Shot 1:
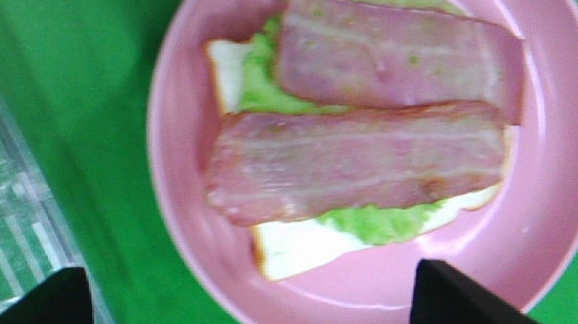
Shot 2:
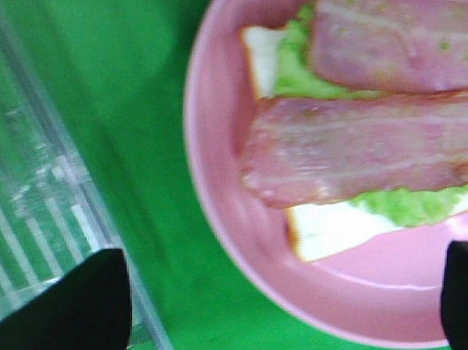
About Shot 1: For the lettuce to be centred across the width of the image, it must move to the left.
